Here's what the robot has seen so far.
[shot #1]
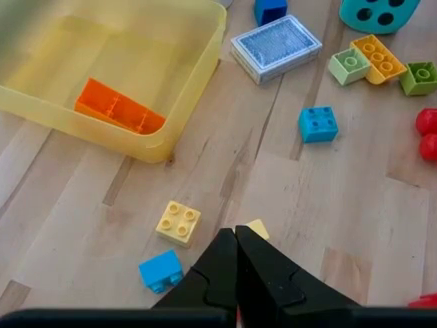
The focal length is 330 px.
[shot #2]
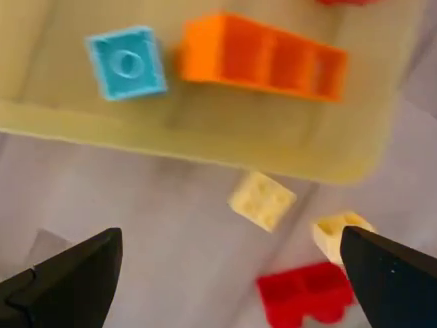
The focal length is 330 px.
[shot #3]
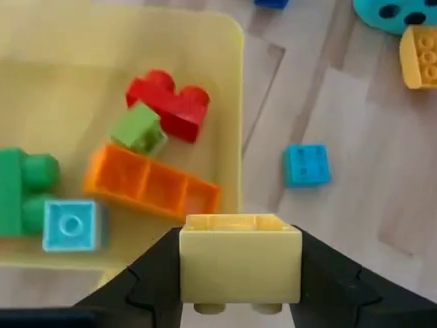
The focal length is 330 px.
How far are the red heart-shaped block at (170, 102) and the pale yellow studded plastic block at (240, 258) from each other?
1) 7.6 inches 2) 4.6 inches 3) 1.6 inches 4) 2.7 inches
1)
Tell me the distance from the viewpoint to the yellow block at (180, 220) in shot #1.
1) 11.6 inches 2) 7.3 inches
1)
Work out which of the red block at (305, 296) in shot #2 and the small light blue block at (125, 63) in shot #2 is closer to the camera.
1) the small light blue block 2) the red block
1)
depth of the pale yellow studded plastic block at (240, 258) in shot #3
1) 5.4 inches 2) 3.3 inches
2)
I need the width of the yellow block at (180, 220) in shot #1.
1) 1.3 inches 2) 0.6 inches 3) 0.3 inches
1)
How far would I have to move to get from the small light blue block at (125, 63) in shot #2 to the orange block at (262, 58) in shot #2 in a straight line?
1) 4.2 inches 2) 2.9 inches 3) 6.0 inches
2)
